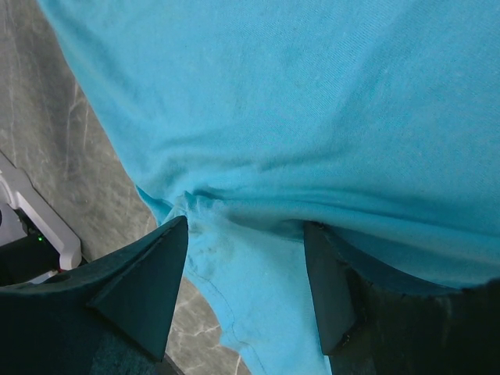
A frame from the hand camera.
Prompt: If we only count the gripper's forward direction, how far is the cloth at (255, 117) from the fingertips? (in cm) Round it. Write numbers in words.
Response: Four centimetres.

